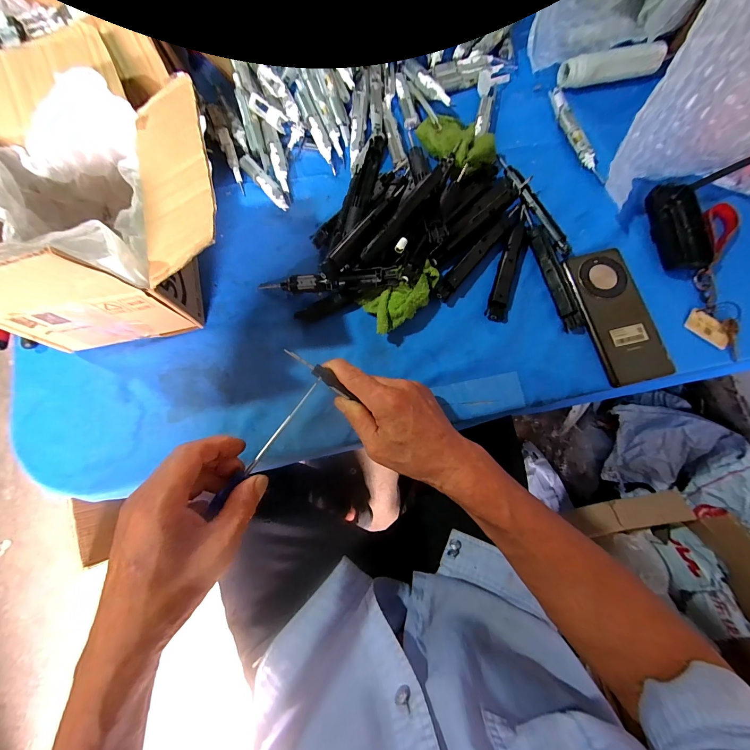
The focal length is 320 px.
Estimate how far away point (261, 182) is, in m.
0.409
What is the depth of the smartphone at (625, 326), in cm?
37.5
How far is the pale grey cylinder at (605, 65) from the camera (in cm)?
44.7
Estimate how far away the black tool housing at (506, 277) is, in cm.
39.0
